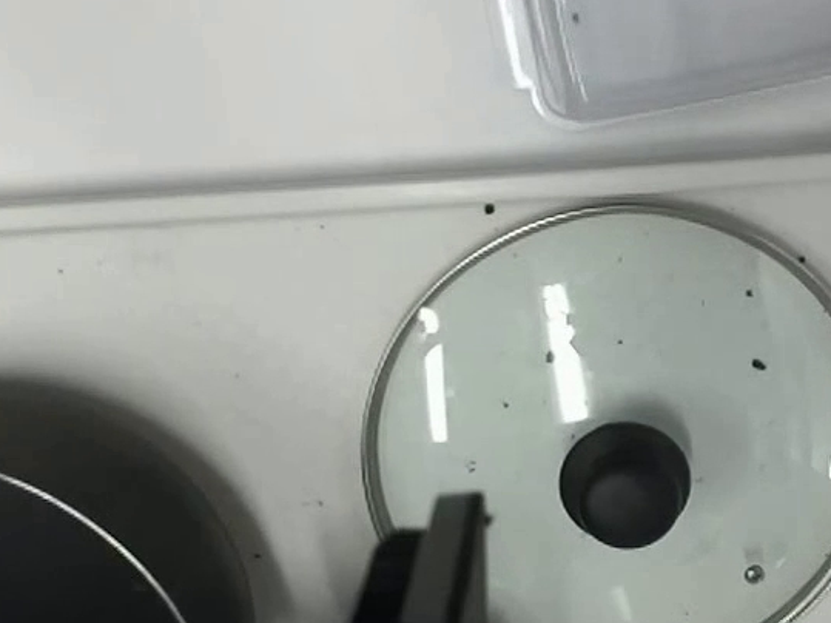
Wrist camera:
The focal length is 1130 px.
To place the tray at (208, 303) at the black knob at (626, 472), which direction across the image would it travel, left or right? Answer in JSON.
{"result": "right"}

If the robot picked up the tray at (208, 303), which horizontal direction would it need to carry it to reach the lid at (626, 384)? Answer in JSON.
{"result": "right"}

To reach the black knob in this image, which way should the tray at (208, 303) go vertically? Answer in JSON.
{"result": "down"}

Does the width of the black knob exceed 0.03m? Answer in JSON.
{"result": true}

